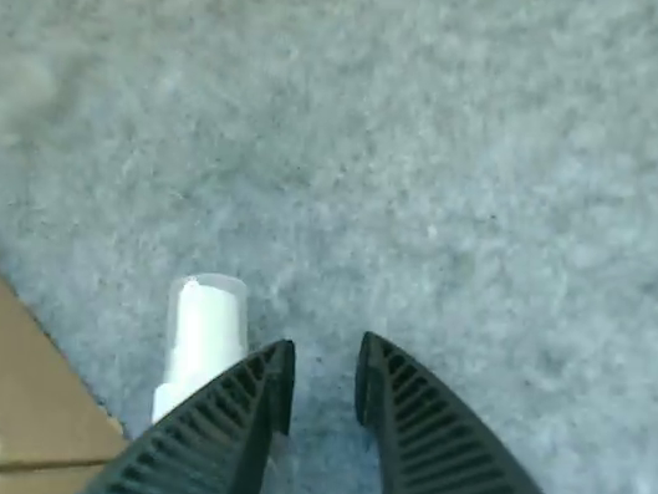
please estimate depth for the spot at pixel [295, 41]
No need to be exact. Maybe 18 cm.
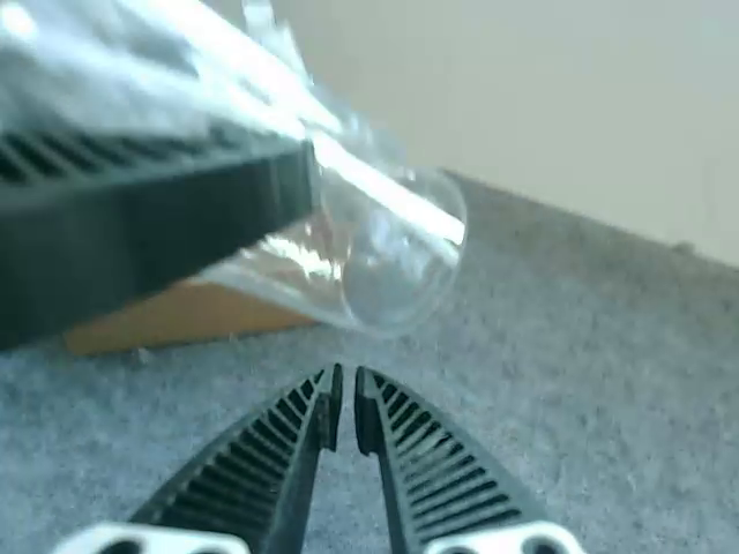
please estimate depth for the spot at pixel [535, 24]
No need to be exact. Maybe 38 cm.
